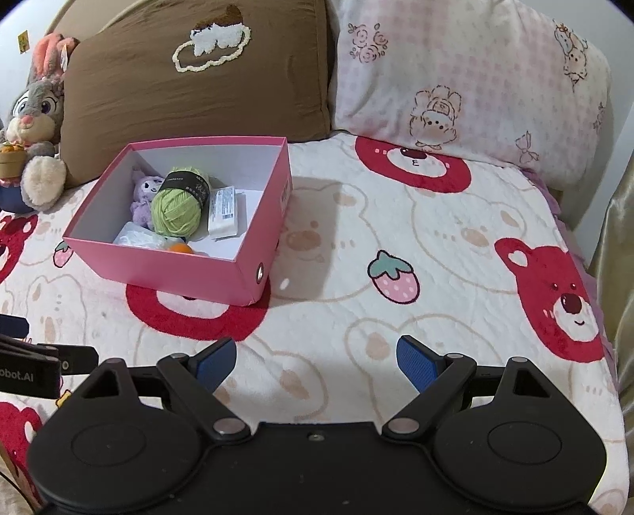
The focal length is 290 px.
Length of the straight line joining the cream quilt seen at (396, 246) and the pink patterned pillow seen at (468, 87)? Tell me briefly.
Best guess: 33.2cm.
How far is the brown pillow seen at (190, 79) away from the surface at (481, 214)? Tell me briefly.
approx 54.3cm
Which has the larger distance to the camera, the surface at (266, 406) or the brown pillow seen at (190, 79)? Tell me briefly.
The brown pillow seen at (190, 79) is deeper.
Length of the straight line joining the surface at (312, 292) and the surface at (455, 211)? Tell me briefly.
The distance is about 26.1cm.
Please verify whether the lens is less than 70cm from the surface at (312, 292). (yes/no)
yes
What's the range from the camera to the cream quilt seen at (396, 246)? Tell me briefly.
I'd estimate 38.7cm.
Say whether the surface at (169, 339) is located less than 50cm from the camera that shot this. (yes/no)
yes
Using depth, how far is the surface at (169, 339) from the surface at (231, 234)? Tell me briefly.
It's about 16.7cm.
